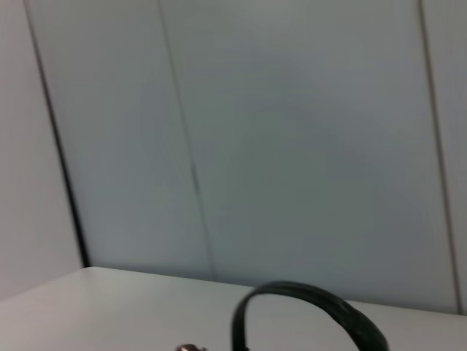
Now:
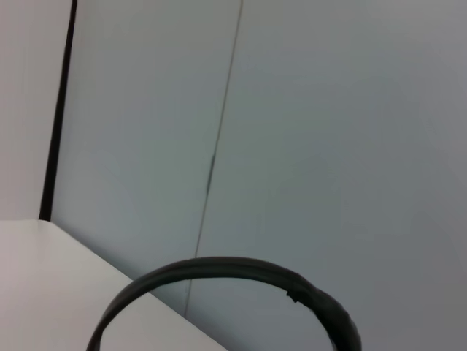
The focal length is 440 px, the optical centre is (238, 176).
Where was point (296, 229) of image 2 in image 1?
[262, 188]
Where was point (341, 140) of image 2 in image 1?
[264, 121]
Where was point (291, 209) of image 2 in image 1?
[254, 177]
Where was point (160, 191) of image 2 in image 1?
[165, 206]
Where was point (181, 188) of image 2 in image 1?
[178, 197]
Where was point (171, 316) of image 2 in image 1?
[208, 285]
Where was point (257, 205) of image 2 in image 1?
[233, 185]
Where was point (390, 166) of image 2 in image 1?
[297, 125]
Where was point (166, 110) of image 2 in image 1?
[145, 148]
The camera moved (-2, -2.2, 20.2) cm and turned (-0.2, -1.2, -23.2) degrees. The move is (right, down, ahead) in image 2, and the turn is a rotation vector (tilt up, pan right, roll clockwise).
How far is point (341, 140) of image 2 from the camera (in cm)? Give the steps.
Same point in image 1: (264, 121)
Lens distortion: small
With the camera's turn undone = (264, 121) rotated by (0.2, 1.2, 23.2) degrees = (293, 136)
Parallax in x = 293 − 341 = -48 px
Pixels from centre = 293 − 238 = 55 px
Depth = (focal length × move right − pixels from centre × move ahead) ÷ parallax = (440 × (-2) − 55 × 20.2) ÷ (-48) = (-880 − 1111) ÷ (-48) = -1991 ÷ (-48) = 41.5 cm
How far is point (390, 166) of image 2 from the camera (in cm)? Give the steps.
Same point in image 1: (297, 125)
Lens distortion: small
With the camera's turn undone = (297, 125) rotated by (0.2, 1.2, 23.2) degrees = (322, 153)
Parallax in x = 322 − 390 = -68 px
Pixels from centre = 322 − 238 = 84 px
Depth = (focal length × move right − pixels from centre × move ahead) ÷ parallax = (440 × (-2) − 84 × 20.2) ÷ (-68) = (-880 − 1696.8) ÷ (-68) = -2576.8 ÷ (-68) = 37.9 cm
